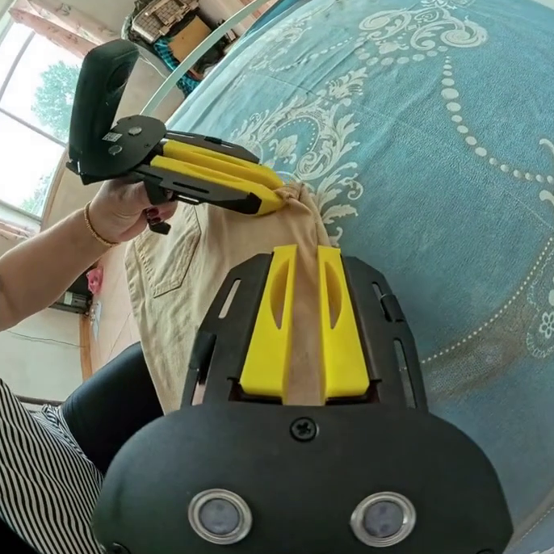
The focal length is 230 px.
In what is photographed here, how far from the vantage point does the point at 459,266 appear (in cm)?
11.9

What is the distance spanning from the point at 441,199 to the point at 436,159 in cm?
3.8

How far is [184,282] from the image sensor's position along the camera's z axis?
0.268 meters

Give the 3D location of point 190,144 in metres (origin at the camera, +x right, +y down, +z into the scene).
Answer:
(-0.079, -0.114, 0.172)

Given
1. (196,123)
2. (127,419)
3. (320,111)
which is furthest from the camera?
(196,123)

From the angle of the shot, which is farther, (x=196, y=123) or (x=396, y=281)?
(x=196, y=123)

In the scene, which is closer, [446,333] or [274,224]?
[446,333]

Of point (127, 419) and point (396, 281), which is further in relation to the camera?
point (127, 419)

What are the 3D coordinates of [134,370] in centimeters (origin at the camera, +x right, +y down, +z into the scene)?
(-21.9, 14.4, 29.7)

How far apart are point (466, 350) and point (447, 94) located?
0.228 m

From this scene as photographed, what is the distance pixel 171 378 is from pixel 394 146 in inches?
13.12

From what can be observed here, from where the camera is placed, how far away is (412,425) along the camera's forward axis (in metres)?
0.044

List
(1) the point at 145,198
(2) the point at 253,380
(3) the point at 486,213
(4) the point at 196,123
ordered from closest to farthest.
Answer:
(2) the point at 253,380
(3) the point at 486,213
(1) the point at 145,198
(4) the point at 196,123

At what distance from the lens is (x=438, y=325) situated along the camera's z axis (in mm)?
122

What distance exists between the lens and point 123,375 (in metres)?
0.293

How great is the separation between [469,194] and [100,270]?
3271 mm

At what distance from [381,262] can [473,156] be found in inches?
4.63

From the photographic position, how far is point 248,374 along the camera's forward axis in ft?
0.219

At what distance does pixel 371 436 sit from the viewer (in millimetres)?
44

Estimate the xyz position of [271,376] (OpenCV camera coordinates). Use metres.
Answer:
(-0.002, 0.030, 0.066)

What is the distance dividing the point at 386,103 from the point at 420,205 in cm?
12.5

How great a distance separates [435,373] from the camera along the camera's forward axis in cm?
11.6

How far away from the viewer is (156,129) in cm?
16.3
